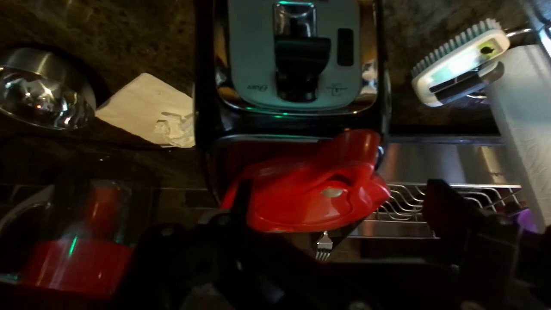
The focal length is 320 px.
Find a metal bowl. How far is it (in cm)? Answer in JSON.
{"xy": [46, 93], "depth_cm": 39.5}
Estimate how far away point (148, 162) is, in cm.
65.3
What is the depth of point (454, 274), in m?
0.082
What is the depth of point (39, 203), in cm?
56.1
